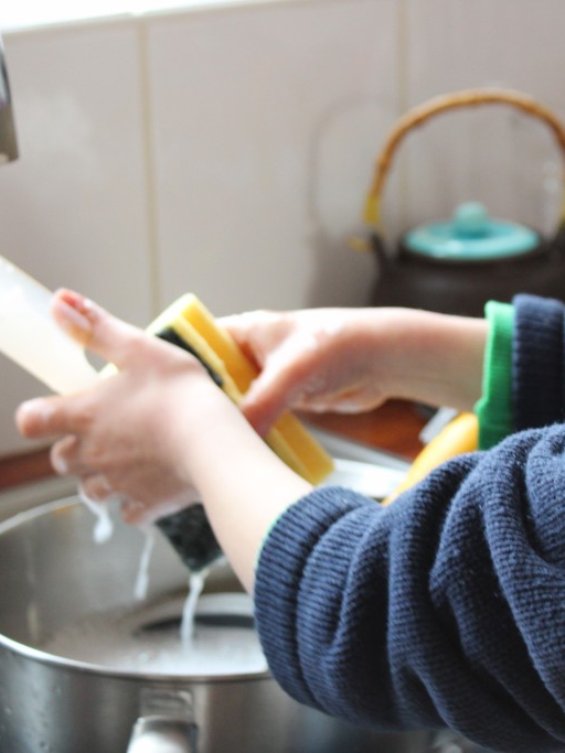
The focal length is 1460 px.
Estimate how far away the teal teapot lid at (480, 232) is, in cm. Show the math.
Opposite edges: (402, 239), (541, 239)
Physical span ≈ 12.7 cm
Span in pixels = 541 − 402 = 139 px
Distance = focal length × physical span / span in pixels = 1460 × 12.7 / 139 = 133.4 cm
